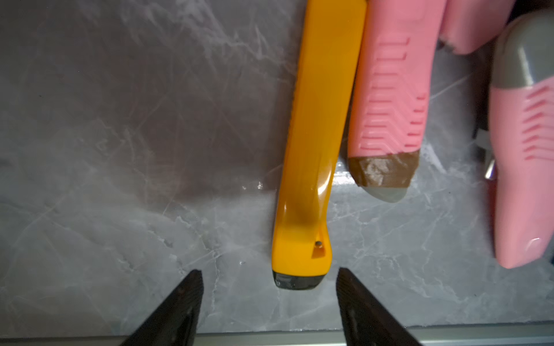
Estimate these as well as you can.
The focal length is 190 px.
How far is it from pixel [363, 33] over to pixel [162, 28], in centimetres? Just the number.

9

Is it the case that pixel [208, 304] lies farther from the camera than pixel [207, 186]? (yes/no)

yes

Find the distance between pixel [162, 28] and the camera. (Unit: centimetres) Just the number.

9

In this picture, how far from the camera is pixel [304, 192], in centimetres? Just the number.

10

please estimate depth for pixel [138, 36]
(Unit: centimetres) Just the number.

9

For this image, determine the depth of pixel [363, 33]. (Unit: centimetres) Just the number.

8

